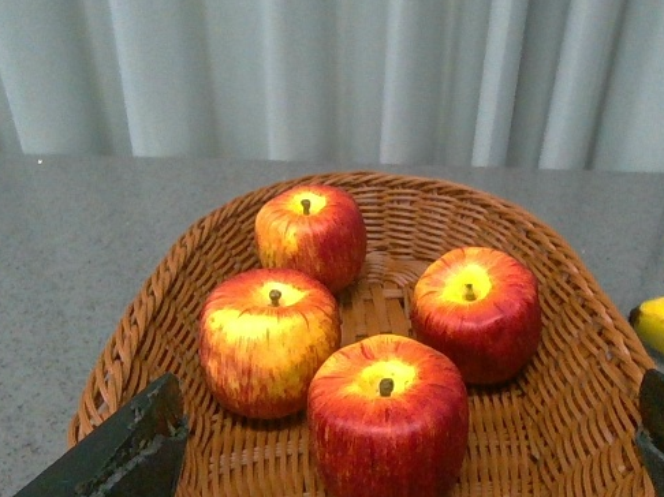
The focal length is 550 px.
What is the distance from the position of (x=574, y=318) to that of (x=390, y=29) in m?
0.41

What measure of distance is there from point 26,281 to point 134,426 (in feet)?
1.29

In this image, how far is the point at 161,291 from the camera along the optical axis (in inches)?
11.18

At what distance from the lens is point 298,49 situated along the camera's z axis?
0.60 meters

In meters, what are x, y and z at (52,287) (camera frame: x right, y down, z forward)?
(-0.209, 0.029, 0.413)

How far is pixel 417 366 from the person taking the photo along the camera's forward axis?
21.8cm

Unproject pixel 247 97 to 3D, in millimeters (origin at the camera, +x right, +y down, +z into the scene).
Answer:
(-98, -176, 647)

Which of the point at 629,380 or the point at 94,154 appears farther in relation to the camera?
the point at 94,154

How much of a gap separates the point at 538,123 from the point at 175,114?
1.399 ft

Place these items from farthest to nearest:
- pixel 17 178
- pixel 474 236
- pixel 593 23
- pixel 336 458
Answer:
pixel 17 178, pixel 593 23, pixel 474 236, pixel 336 458

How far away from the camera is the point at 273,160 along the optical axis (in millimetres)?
665

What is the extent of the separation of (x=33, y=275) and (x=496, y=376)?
1.164ft

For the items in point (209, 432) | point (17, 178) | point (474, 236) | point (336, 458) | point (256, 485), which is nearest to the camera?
point (336, 458)

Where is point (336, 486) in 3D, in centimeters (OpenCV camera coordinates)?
(0.2, 9.3, 20.9)

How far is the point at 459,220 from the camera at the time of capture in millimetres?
391

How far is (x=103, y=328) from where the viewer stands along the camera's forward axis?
0.37 m

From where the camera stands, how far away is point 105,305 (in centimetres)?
39.1

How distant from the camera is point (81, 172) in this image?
0.63m

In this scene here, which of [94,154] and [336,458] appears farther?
[94,154]

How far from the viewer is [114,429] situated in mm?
80

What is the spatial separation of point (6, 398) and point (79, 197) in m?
0.30

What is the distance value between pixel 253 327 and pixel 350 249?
0.11m

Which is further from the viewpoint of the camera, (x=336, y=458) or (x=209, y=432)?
(x=209, y=432)
